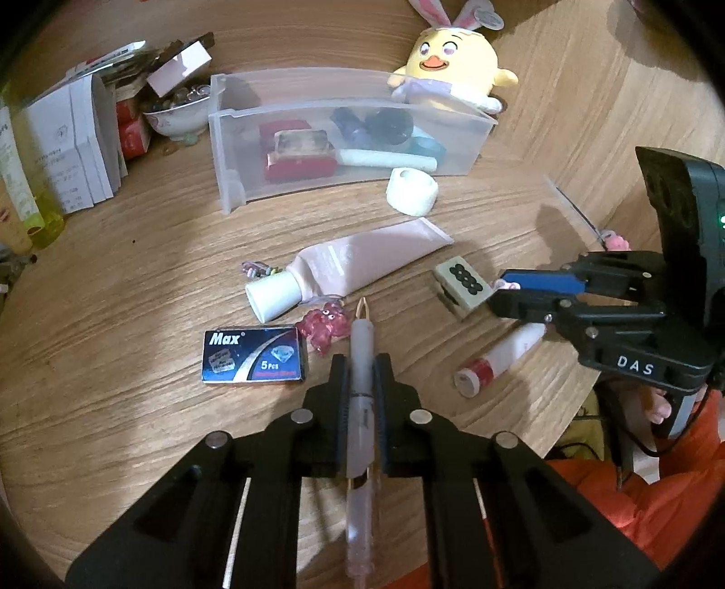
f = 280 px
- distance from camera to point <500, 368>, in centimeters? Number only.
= 12.7
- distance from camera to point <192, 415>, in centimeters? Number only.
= 10.3
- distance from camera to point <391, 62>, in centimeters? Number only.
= 35.7
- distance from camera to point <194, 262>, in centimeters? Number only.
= 15.3
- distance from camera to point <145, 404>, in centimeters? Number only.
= 9.9
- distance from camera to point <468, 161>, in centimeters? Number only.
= 25.7
